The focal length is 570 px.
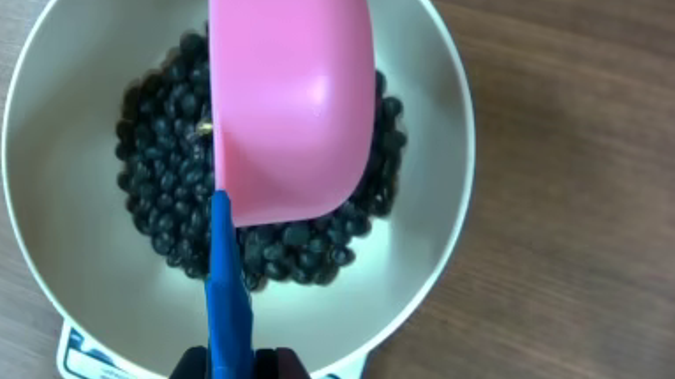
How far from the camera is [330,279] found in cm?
24.4

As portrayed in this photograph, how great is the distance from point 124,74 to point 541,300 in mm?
217

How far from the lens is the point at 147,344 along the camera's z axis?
0.207m

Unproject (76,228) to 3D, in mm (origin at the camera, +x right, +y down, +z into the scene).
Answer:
(-107, 16, 222)

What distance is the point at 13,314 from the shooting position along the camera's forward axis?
1.021 feet

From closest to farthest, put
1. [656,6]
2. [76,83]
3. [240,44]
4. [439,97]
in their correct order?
[240,44], [439,97], [76,83], [656,6]

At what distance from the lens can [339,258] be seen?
0.244 m

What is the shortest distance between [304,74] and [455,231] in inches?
3.62

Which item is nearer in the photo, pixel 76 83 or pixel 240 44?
pixel 240 44

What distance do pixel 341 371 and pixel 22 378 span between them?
0.627 ft

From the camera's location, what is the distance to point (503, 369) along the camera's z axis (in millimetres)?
285

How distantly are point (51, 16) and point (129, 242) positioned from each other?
0.328 feet

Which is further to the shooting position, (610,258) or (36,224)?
(610,258)

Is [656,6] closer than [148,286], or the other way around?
[148,286]

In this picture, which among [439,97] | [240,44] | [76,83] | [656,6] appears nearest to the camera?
[240,44]

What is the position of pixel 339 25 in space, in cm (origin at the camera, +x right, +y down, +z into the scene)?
(0.0, -3.2, 11.1)

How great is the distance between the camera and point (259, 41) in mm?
106

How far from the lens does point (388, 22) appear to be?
0.211 meters

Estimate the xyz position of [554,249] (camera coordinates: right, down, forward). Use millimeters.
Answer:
(97, 27, 281)

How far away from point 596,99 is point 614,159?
28 millimetres

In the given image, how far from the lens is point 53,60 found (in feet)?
0.685

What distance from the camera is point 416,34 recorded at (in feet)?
0.653

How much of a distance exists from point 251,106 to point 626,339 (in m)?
0.239
